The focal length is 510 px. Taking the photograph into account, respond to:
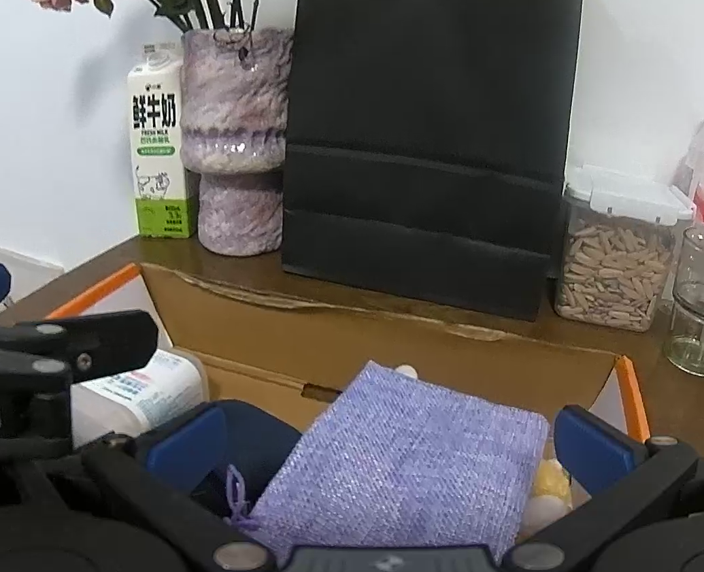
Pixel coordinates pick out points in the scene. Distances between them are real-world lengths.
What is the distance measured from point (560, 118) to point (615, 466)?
1.079ft

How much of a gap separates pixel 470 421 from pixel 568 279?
0.810 ft

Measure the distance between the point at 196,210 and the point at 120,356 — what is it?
0.484m

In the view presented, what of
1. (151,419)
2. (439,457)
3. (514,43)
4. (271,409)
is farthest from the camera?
(514,43)

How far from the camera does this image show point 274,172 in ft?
1.705

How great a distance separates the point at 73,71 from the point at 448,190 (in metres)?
0.653

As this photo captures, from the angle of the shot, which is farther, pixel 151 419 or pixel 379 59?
pixel 379 59

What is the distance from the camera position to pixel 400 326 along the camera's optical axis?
0.292 metres

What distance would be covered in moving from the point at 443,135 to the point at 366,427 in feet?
0.900

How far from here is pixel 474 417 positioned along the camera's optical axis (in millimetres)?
225

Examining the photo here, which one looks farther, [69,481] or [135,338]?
[135,338]

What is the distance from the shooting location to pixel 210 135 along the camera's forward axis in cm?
47.4

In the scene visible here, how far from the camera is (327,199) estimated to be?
468mm

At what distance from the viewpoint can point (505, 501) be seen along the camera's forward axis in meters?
0.175

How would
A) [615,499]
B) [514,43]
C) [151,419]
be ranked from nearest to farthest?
[615,499], [151,419], [514,43]

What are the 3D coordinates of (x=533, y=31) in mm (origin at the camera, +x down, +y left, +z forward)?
(-197, -136, 336)

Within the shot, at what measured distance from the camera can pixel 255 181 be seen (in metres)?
0.511

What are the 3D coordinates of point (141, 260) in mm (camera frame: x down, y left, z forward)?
(-29, 236, 533)

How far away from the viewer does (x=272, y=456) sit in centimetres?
24.1

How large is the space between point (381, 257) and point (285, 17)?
306 mm

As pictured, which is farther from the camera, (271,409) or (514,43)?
(514,43)

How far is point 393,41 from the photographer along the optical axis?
0.391m

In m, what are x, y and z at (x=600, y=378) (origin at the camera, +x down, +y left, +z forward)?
(0.053, -0.142, 0.262)
